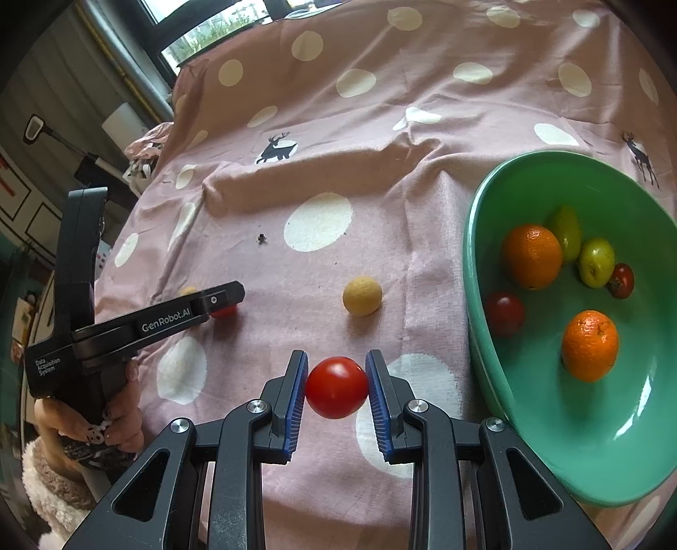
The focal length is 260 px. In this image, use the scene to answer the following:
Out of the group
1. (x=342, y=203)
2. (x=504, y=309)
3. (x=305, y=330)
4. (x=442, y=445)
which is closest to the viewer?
(x=442, y=445)

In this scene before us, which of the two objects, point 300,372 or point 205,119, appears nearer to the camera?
point 300,372

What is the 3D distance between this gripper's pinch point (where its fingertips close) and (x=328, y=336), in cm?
5.5

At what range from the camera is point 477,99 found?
265 millimetres

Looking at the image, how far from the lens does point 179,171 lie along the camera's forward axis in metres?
0.42

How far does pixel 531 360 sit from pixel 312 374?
5.38 inches

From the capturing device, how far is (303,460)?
0.14 m

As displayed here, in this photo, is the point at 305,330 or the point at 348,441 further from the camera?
the point at 305,330

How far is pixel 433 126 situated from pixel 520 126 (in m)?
0.14

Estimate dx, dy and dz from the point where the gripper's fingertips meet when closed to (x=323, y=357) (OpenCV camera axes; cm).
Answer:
(-1.1, 1.0, 4.8)

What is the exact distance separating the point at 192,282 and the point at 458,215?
0.870 ft

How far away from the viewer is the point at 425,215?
18.5 cm

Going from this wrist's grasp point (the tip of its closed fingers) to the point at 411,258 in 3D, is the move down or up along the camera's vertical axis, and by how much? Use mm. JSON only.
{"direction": "up", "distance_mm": 60}

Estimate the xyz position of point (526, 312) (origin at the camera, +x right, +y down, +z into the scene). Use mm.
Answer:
(127, 15, 143)

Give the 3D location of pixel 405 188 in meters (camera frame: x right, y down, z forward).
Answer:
(0.055, -0.083, 0.196)

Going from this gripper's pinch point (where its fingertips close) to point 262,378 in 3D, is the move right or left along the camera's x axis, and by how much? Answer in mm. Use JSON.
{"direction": "left", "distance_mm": 57}

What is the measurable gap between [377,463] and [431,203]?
0.18m

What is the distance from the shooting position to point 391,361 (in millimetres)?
152

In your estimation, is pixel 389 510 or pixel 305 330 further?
pixel 305 330

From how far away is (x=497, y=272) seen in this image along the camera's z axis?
0.489ft

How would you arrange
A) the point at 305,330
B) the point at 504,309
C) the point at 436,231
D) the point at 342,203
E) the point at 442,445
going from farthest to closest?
1. the point at 342,203
2. the point at 305,330
3. the point at 436,231
4. the point at 504,309
5. the point at 442,445

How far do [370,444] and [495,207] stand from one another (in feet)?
0.50

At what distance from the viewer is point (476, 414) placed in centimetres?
10.8

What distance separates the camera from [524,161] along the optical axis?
115 millimetres

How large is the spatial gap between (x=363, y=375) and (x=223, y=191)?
0.28m

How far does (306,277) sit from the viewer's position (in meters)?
0.21

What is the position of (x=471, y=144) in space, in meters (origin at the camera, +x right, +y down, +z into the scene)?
(0.146, -0.159, 0.224)
